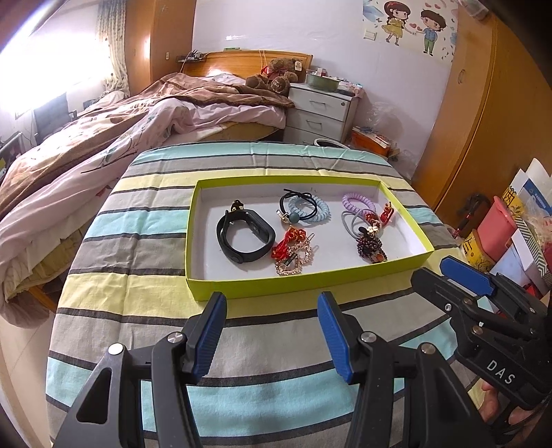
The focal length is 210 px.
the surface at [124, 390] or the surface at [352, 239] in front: surface at [124, 390]
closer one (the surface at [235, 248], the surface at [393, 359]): surface at [393, 359]
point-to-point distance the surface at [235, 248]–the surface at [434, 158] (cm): 136
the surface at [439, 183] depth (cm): 79
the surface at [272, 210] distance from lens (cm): 27
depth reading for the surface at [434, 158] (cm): 95
